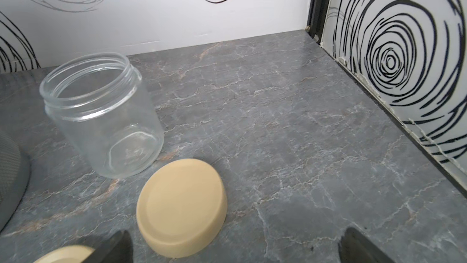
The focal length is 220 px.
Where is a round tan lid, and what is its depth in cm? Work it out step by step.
Location: (182, 199)
Endpoints: (161, 167), (202, 248)
Span in the image = sqrt((202 - 161)^2 + (248 - 167)^2) = 91 px
True span: about 8.3 cm
Depth = focal length * true span / span in the image = 220 * 8.3 / 91 = 20.1 cm
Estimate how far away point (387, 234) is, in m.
0.184
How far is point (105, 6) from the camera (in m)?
0.422
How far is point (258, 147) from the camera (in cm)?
25.8
